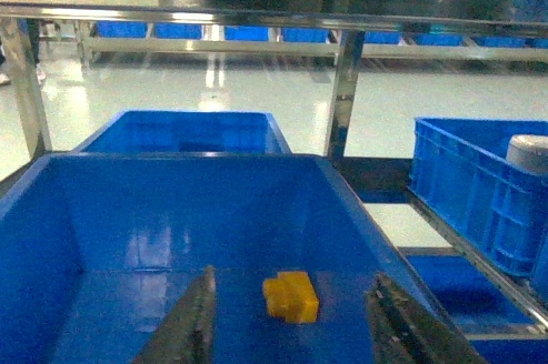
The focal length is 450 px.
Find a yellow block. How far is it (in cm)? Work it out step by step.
Pixel: (292, 296)
Edge pixels: (265, 297), (317, 297)
Span in the image = 317 - 265 = 52 px
Real span ~ 6.6 cm
Depth = focal length * real span / span in the image = 450 * 6.6 / 52 = 57.1 cm
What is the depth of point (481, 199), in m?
0.751
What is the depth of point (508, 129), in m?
1.039
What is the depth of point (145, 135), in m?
1.011
